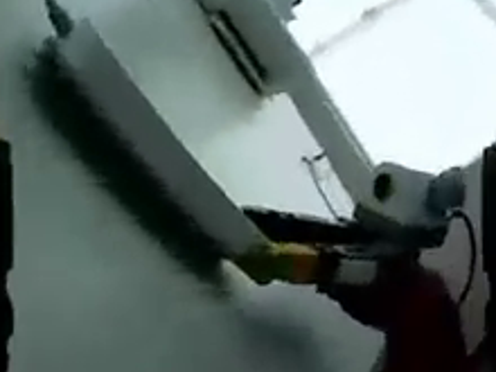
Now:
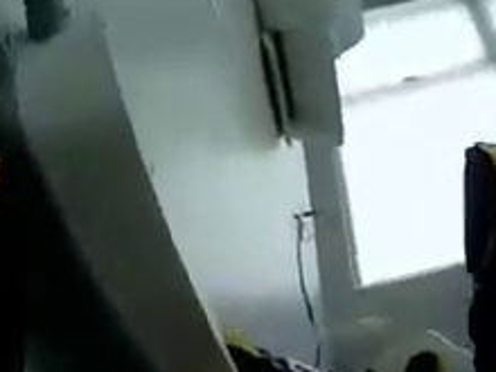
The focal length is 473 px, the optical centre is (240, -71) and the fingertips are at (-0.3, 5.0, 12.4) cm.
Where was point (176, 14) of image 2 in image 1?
[133, 30]
